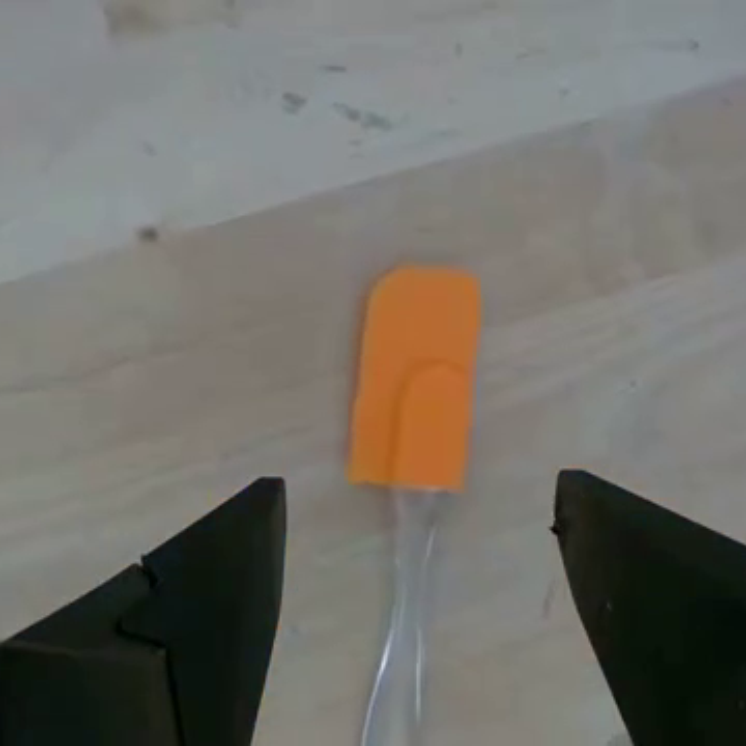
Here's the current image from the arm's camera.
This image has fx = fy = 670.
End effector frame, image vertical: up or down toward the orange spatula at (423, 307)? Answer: Shift up, then it points at the orange spatula at (423, 307).
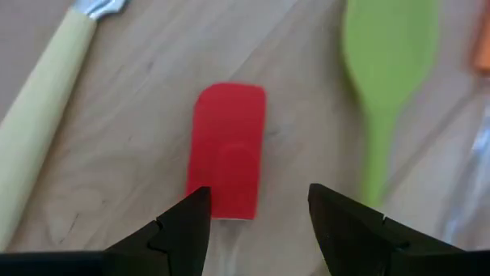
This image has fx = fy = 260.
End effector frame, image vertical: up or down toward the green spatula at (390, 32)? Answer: Shift up, then it points at the green spatula at (390, 32).
